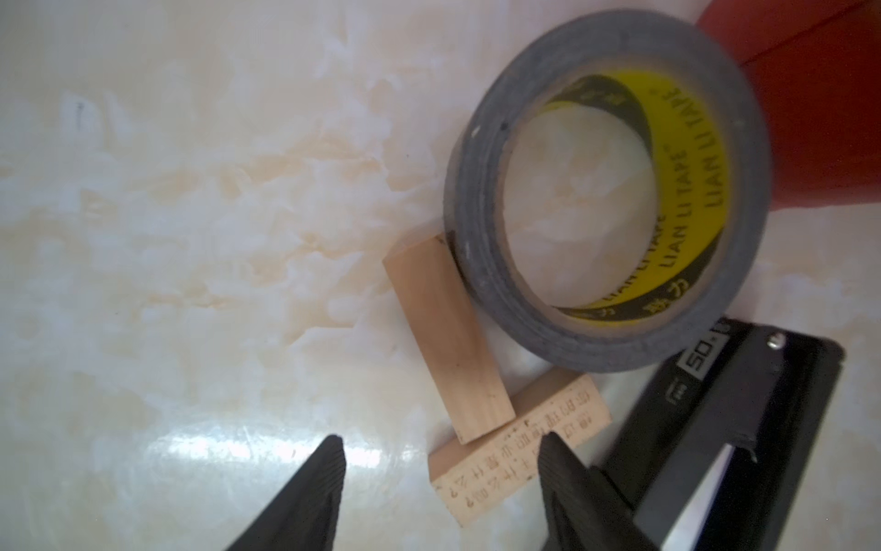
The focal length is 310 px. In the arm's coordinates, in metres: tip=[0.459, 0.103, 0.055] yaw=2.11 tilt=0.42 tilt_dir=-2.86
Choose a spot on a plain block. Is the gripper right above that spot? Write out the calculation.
Plain block: pixel (448, 338)
Where the gripper would land: (428, 397)
Error right in the picture ≈ 0.006 m
Error up in the picture ≈ 0.028 m
Picture right, in the arm's axes = (cos(yaw), sin(yaw)) = (cos(2.11), sin(2.11)) = (-0.513, 0.858)
Picture up, in the arm's axes = (-sin(yaw), cos(yaw)) = (-0.858, -0.513)
Move = error right × picture right + error up × picture up = 0.006 × (-0.513, 0.858) + 0.028 × (-0.858, -0.513) = (-0.027, -0.009) m
New position = tip + move = (0.459, 0.103) + (-0.027, -0.009) = (0.432, 0.094) m
Distance to move = √((-0.027)² + (-0.009)²) = 0.028 m
Lined up (within 0.02 m)? 0.028 ≥ 0.02, so no
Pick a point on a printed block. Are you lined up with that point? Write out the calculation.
Printed block: pixel (518, 443)
Where the gripper would land: (428, 397)
Error right in the picture ≈ 0.035 m
Error up in the picture ≈ -0.013 m
Picture right, in the arm's axes = (cos(yaw), sin(yaw)) = (cos(2.11), sin(2.11)) = (-0.513, 0.858)
Picture up, in the arm's axes = (-sin(yaw), cos(yaw)) = (-0.858, -0.513)
Move = error right × picture right + error up × picture up = 0.035 × (-0.513, 0.858) + (-0.013) × (-0.858, -0.513) = (-0.007, 0.037) m
New position = tip + move = (0.459, 0.103) + (-0.007, 0.037) = (0.452, 0.140) m
Distance to move = √((-0.007)² + 0.037²) = 0.038 m
Lined up (within 0.02 m)? 0.038 ≥ 0.02, so no
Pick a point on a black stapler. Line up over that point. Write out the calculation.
Black stapler: pixel (738, 430)
Where the gripper would land: (428, 397)
Error right in the picture ≈ 0.120 m
Error up in the picture ≈ -0.006 m
Picture right, in the arm's axes = (cos(yaw), sin(yaw)) = (cos(2.11), sin(2.11)) = (-0.513, 0.858)
Picture up, in the arm's axes = (-sin(yaw), cos(yaw)) = (-0.858, -0.513)
Move = error right × picture right + error up × picture up = 0.120 × (-0.513, 0.858) + (-0.006) × (-0.858, -0.513) = (-0.056, 0.106) m
New position = tip + move = (0.459, 0.103) + (-0.056, 0.106) = (0.403, 0.209) m
Distance to move = √((-0.056)² + 0.106²) = 0.120 m
Lined up to begin with (within 0.02 m)? 0.120 ≥ 0.02, so no
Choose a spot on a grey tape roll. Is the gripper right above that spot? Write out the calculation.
Grey tape roll: pixel (597, 343)
Where the gripper would land: (428, 397)
Error right in the picture ≈ 0.054 m
Error up in the picture ≈ 0.030 m
Picture right, in the arm's axes = (cos(yaw), sin(yaw)) = (cos(2.11), sin(2.11)) = (-0.513, 0.858)
Picture up, in the arm's axes = (-sin(yaw), cos(yaw)) = (-0.858, -0.513)
Move = error right × picture right + error up × picture up = 0.054 × (-0.513, 0.858) + 0.030 × (-0.858, -0.513) = (-0.053, 0.031) m
New position = tip + move = (0.459, 0.103) + (-0.053, 0.031) = (0.406, 0.134) m
Distance to move = √((-0.053)² + 0.031²) = 0.061 m
Lined up (within 0.02 m)? 0.061 ≥ 0.02, so no
